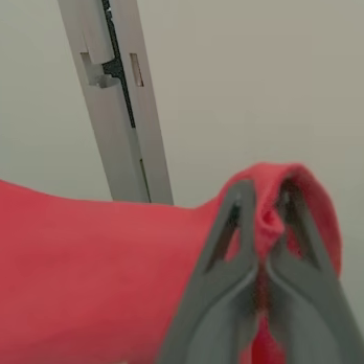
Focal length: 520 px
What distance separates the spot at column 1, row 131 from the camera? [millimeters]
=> Approximately 622 mm.
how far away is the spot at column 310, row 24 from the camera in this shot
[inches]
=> Approximately 17.5 in.
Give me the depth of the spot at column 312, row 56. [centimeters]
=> Approximately 45.9 cm.
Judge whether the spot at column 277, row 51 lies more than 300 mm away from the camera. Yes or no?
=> Yes.
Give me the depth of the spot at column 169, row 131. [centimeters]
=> Approximately 55.0 cm.
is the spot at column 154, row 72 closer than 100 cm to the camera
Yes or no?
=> Yes.
